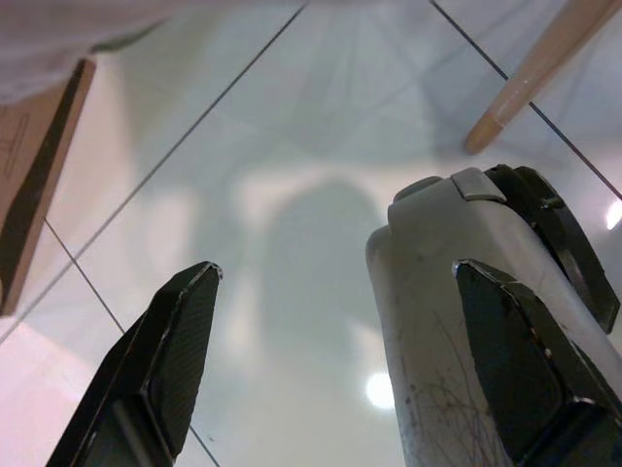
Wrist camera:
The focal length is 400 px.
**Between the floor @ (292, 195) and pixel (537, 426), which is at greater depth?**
the floor @ (292, 195)

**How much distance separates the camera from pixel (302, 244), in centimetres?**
51.8 cm

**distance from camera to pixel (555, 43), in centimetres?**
28.1 cm

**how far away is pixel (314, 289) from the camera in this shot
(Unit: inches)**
20.2 in

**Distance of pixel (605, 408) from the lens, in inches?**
2.5 in

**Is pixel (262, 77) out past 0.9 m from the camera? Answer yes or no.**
no

